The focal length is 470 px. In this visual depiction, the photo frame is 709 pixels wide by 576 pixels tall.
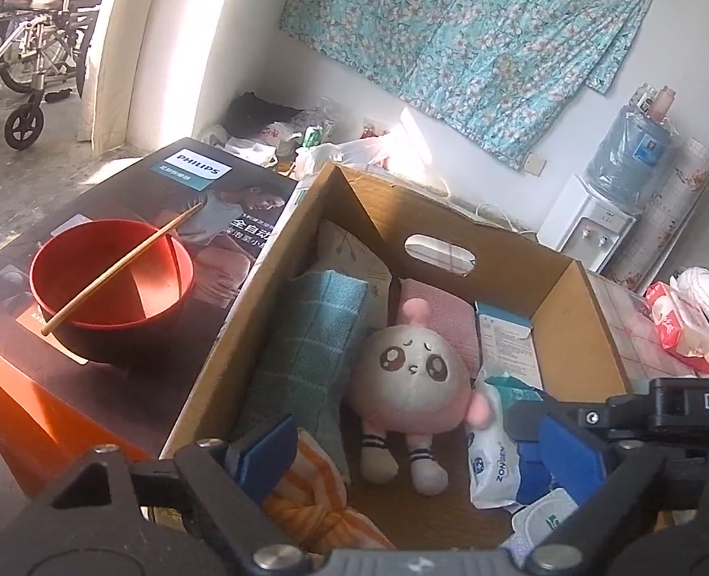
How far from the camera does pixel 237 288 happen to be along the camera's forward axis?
21.09 inches

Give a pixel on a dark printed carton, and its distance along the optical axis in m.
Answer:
(33, 383), 0.349 m

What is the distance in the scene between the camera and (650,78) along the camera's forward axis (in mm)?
1576

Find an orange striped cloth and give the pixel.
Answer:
(319,503)

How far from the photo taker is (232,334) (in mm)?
251

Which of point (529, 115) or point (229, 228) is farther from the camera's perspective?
point (529, 115)

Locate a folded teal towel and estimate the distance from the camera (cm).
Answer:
[312,344], 31.3 cm

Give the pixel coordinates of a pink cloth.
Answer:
(453, 313)

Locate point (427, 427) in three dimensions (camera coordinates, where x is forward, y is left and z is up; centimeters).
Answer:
(33.9, -5.3, -10.4)

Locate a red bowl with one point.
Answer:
(108, 287)

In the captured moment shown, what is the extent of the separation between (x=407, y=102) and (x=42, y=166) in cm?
145.0

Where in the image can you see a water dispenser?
(591, 232)

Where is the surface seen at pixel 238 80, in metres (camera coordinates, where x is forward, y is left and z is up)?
(1.701, 0.475, 0.806)

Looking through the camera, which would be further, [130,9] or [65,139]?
[65,139]

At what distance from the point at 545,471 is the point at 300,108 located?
6.318 feet

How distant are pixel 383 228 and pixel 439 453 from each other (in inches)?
9.51

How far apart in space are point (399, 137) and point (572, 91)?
0.775 m

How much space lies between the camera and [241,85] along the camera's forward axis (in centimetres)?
174.7

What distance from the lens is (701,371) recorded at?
2.037ft

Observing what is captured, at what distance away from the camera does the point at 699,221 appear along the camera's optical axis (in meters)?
1.826

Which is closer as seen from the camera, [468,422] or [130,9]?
[468,422]

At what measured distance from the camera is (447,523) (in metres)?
0.312

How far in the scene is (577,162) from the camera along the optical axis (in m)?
1.877
